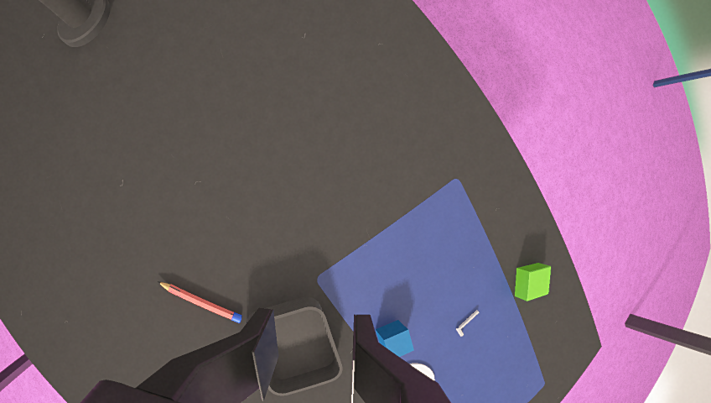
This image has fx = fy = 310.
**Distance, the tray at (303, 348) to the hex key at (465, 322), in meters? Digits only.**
0.252

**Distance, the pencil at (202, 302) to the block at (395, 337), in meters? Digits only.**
0.252

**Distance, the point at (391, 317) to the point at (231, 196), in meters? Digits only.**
0.271

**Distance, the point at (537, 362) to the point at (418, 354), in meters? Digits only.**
0.304

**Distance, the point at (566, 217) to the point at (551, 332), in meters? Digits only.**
1.235

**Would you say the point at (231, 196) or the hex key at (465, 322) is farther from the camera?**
hex key at (465, 322)

